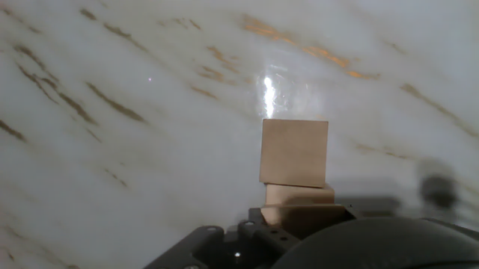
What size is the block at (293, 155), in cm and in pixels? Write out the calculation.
Actual span ≈ 4.8 cm
Edge pixels: (292, 185), (295, 120)
Span in the image = √((295 − 292)² + (185 − 120)²) = 65 px
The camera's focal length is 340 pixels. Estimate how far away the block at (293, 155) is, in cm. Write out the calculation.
Depth = focal length × actual span ÷ span in the image = 340 × 4.8 ÷ 65 = 25.1 cm
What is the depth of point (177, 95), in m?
0.314
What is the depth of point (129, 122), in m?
0.319
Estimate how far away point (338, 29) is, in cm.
29.6
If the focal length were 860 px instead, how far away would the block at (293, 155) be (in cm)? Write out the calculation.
Depth = focal length × actual span ÷ span in the image = 860 × 4.8 ÷ 65 = 63.5 cm
